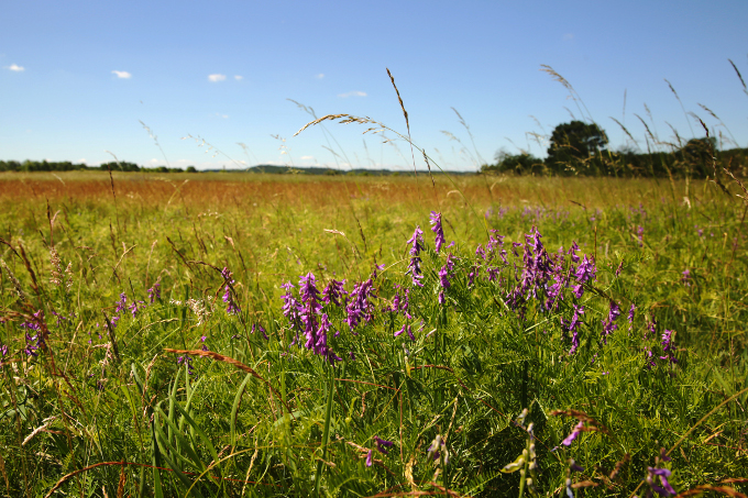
Query: ok so pixel x=563, y=385 and pixel x=411, y=280, which one is further away from the camera in this shot
Result: pixel x=411, y=280
Query: i need the depth for the purple wildflower seen at x=416, y=256
Result: 0.537 meters
Query: depth from camera for the clump of purple flowers seen at x=308, y=317
Result: 0.504 meters
